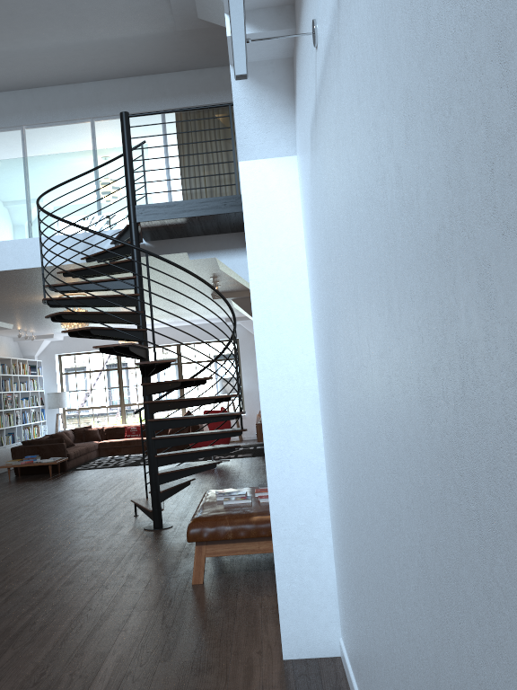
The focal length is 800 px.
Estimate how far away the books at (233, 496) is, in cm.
666.6
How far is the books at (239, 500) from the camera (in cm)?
639.8
